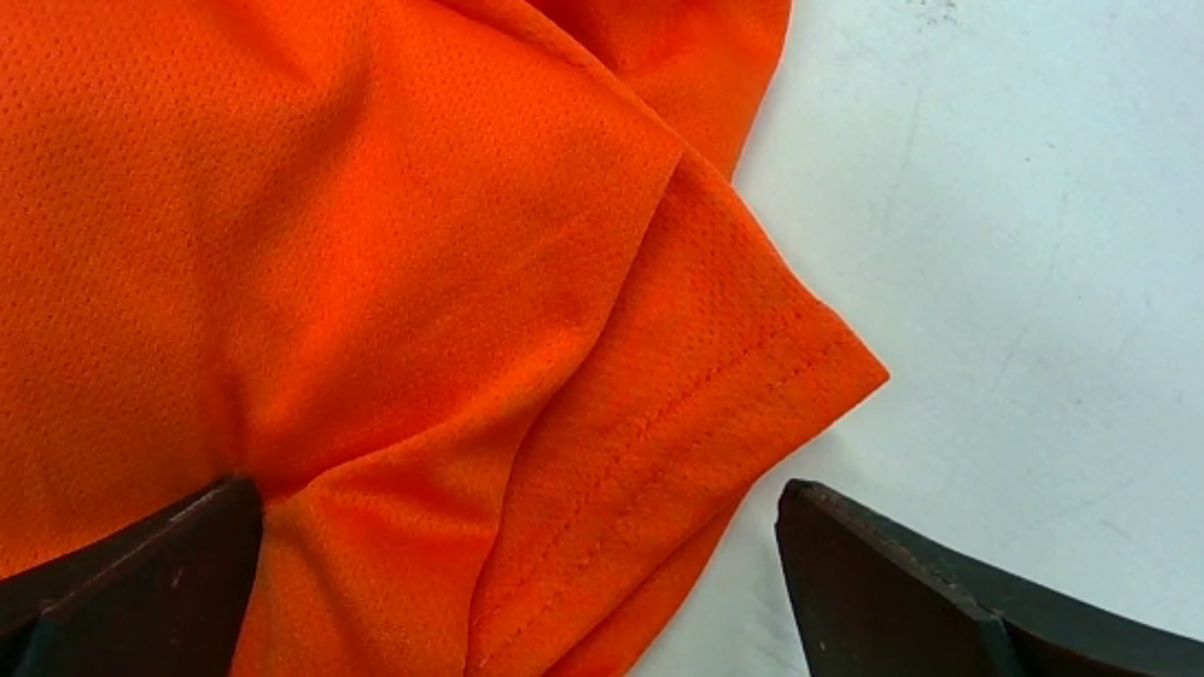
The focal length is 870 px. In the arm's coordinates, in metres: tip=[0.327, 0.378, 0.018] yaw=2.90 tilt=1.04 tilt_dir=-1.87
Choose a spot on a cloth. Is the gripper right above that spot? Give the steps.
Cloth: at (296, 170)
Going straight down, the gripper lands at: (512, 499)
Offset right in the image ≈ -0.034 m
Offset up in the image ≈ 0.047 m
Image right, in the arm's axes = (cos(yaw), sin(yaw)) = (cos(2.90), sin(2.90)) = (-0.971, 0.239)
Image up, in the arm's axes = (-sin(yaw), cos(yaw)) = (-0.239, -0.971)
Move = offset right · image right + offset up · image up = -0.034 · (-0.971, 0.239) + 0.047 · (-0.239, -0.971) = (0.022, -0.054) m
Goal = tip + move = (0.327, 0.378) + (0.022, -0.054) = (0.349, 0.324) m
Distance to move = √(0.022² + (-0.054)²) = 0.058 m
Lined up (within 0.02 m)? 0.058 ≥ 0.02, so no
